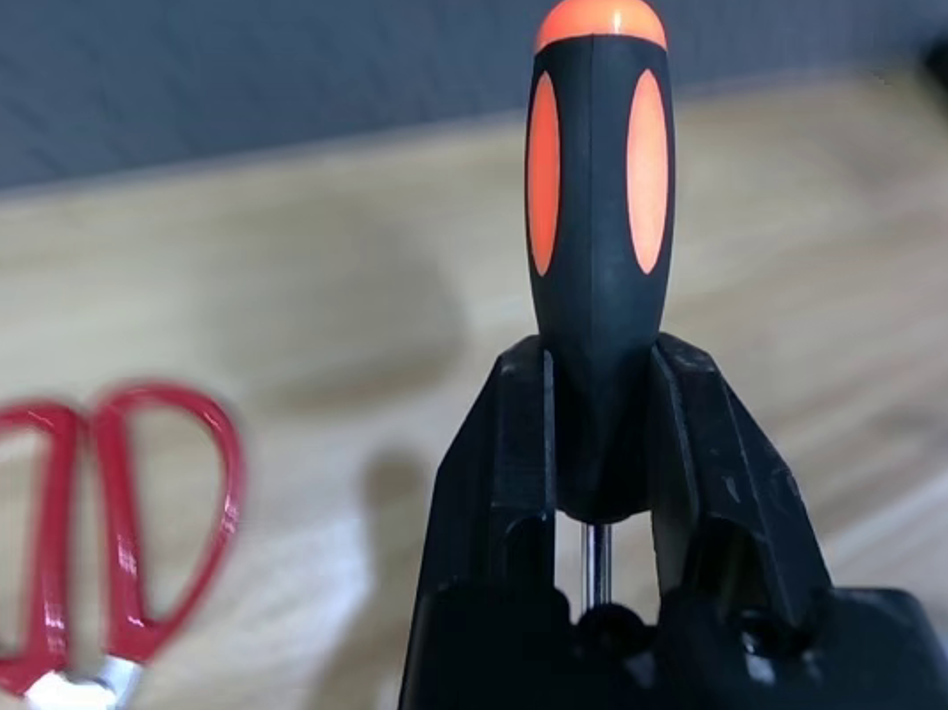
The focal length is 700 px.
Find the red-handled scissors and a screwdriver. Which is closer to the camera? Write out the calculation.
Red-handled scissors: at (123, 533), depth ≈ 21.7 cm
Screwdriver: at (598, 232), depth ≈ 11.0 cm
Comparison: 11.0 < 21.7
Closer to the camera: screwdriver
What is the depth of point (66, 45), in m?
0.22
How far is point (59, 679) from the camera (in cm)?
19.5
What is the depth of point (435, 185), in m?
0.32
